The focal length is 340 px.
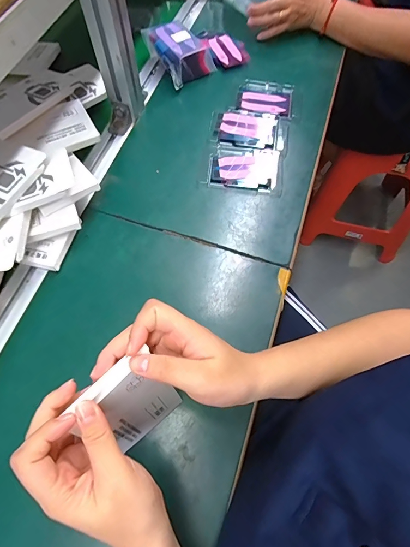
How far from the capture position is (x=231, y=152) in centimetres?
53.3

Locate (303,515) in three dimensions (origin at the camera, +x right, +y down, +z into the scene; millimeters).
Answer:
(65, 159, 227)

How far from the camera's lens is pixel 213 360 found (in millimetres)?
268

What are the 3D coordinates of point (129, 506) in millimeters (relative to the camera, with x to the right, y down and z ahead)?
(-51, 158, 235)

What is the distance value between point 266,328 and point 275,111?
36.9 cm

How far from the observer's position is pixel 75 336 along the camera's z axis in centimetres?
42.0

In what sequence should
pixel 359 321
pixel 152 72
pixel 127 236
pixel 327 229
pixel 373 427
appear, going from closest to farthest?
1. pixel 373 427
2. pixel 359 321
3. pixel 127 236
4. pixel 152 72
5. pixel 327 229

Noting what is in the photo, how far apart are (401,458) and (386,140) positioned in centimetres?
82.5

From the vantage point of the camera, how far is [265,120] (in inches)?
22.11

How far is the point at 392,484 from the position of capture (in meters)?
0.203

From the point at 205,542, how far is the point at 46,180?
0.426 meters

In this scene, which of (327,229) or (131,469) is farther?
(327,229)

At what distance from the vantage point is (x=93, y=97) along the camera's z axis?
53.4 cm

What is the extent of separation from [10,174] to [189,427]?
35.8 cm

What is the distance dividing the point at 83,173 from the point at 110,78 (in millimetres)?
155

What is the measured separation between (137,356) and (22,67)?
54.3 centimetres

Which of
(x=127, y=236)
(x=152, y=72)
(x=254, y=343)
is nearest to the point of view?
(x=254, y=343)

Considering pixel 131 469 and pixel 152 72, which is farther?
pixel 152 72

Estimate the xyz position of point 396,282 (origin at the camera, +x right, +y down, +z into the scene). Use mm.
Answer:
(692, 33, 1248)

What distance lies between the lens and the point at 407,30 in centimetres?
59.4

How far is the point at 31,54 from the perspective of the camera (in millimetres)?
572

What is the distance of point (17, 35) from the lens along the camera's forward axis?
1.140ft

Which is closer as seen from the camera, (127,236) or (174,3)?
(127,236)
